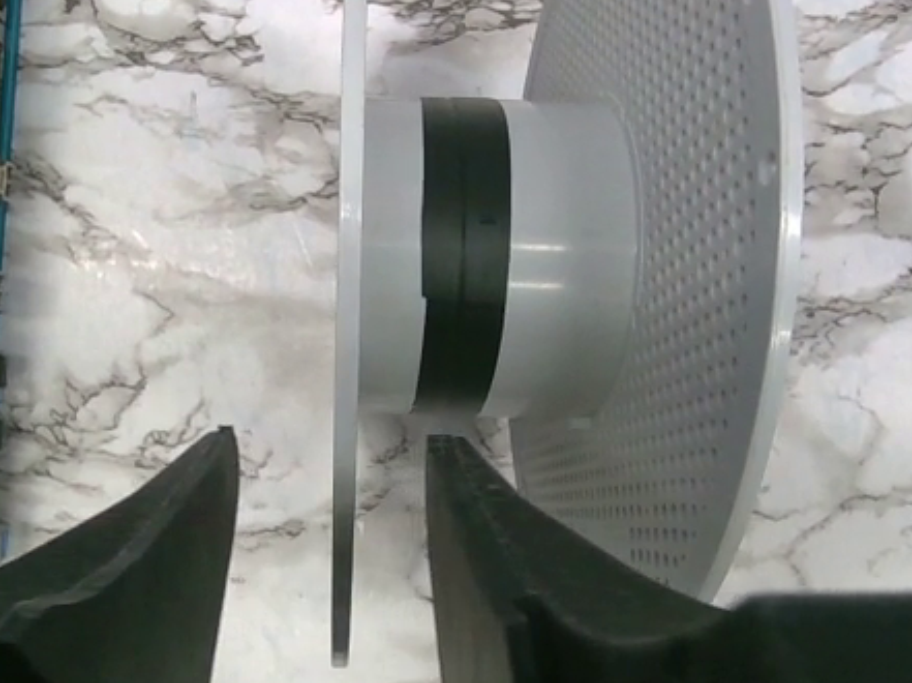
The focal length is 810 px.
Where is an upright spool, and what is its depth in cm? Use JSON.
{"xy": [515, 263], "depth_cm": 17.3}
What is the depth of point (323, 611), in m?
0.315
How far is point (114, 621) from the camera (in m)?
0.071
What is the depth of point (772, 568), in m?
0.320
